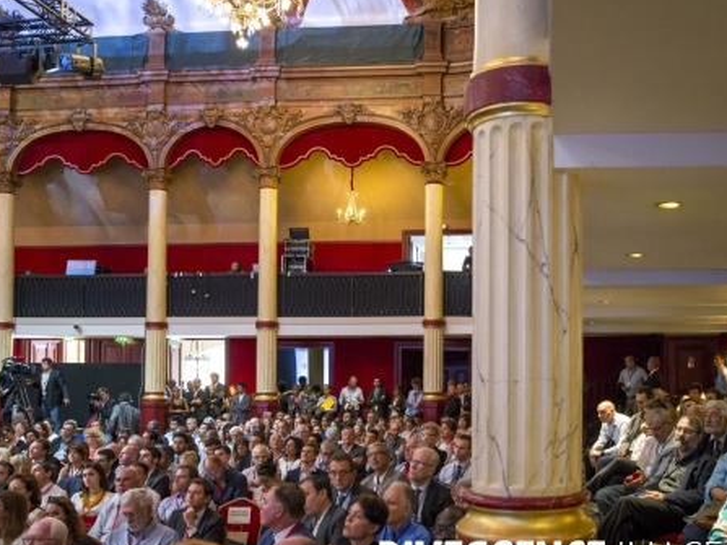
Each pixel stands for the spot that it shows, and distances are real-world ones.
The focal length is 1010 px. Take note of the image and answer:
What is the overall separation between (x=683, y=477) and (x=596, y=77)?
9.86 feet

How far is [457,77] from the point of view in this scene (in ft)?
56.2

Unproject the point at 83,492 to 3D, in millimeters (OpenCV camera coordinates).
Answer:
(-2050, 1610, 7295)

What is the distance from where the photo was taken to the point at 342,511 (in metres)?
5.81

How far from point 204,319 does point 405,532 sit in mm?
13018

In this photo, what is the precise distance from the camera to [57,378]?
15.8 metres

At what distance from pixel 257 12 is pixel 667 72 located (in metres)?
9.25

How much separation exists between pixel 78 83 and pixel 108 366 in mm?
5103

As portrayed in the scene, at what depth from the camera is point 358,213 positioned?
62.6 feet

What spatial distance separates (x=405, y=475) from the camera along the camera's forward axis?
783cm

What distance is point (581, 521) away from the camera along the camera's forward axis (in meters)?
4.27

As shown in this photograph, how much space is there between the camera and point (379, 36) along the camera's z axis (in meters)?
17.4

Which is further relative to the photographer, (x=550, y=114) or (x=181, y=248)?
(x=181, y=248)

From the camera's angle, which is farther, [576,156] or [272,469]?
[272,469]

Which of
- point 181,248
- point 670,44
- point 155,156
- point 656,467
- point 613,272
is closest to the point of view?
point 670,44

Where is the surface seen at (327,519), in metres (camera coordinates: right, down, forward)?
(-0.21, 1.42, 5.79)

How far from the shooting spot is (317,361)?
68.8 ft

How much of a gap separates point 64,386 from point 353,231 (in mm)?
7586

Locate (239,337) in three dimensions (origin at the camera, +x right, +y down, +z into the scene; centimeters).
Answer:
(-262, 138, 2120)

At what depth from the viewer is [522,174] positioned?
4.29 metres

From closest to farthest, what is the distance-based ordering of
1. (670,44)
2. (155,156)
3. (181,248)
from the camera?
(670,44)
(155,156)
(181,248)

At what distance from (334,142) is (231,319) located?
3.64m

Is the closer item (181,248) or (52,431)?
(52,431)
